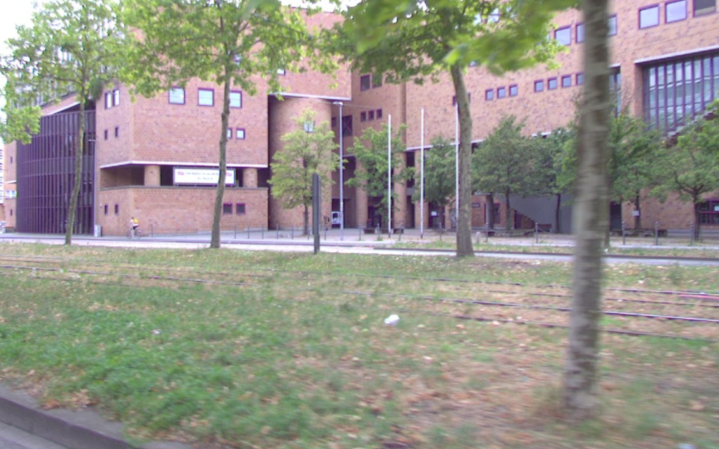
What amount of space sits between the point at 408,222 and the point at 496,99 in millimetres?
21681

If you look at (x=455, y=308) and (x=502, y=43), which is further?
(x=455, y=308)

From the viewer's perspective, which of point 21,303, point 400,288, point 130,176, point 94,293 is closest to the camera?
point 21,303

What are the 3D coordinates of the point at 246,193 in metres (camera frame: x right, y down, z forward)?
(-10.24, -2.76, 56.75)

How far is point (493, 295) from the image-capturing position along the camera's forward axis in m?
10.8

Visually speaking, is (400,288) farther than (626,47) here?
Yes

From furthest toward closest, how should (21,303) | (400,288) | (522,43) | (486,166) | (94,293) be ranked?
(486,166) → (400,288) → (94,293) → (21,303) → (522,43)

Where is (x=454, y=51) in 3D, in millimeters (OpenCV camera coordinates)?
(750, -1334, 5056)

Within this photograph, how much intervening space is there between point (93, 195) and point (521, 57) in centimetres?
5871

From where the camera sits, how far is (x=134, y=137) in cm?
5240

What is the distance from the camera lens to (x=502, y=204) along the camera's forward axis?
5952cm

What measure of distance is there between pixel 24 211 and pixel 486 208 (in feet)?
154

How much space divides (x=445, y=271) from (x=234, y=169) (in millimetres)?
44657

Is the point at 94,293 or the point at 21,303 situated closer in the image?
the point at 21,303

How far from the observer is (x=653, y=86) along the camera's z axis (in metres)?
49.8

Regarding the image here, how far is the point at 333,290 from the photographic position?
1129 cm

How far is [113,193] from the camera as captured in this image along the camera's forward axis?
54654 millimetres

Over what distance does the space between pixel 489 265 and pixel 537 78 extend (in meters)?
40.3

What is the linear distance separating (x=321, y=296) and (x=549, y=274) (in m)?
5.78

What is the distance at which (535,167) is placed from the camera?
45007 mm

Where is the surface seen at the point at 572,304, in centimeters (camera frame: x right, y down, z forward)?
(318, 117, 982)

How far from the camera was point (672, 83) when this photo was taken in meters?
46.3

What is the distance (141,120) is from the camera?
52.7 m
